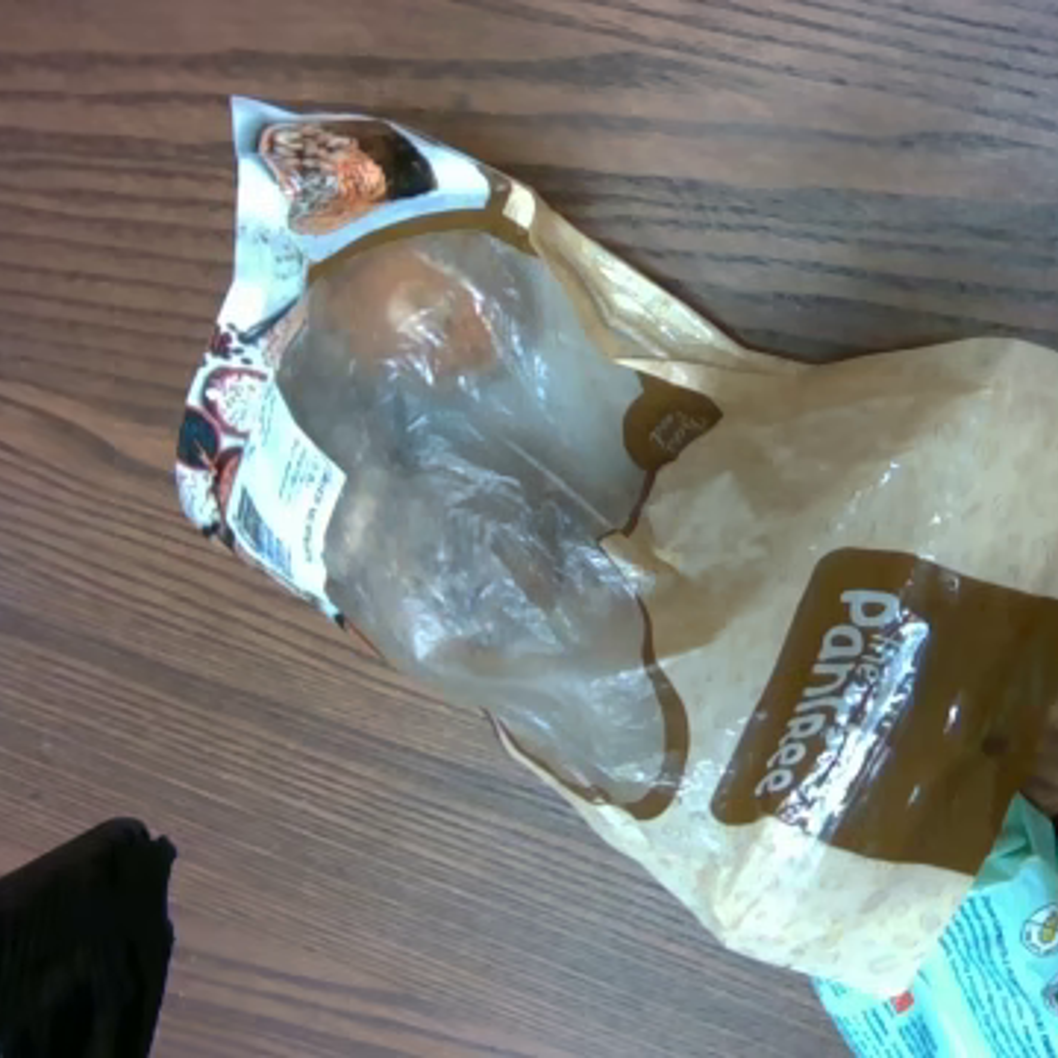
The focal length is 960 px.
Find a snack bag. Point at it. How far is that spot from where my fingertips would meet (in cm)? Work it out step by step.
Where the fingertips would meet: pixel (668, 874), depth ≈ 9.5 cm
Snack bag: pixel (753, 568), depth ≈ 17.9 cm
Ahead = object depth - fingertip depth = 17.9 - 9.5 = 8.4 cm
Right of the fingertips ≈ 1.6 cm
Down from the fingertips ≈ -2.7 cm
Total distance = √(ahead² + right² + down²) = √(8.4² + 1.6² + (-2.7)²) = 9.0 cm
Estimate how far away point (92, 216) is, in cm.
24.7
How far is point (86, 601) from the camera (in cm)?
28.4
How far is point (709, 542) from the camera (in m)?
0.183
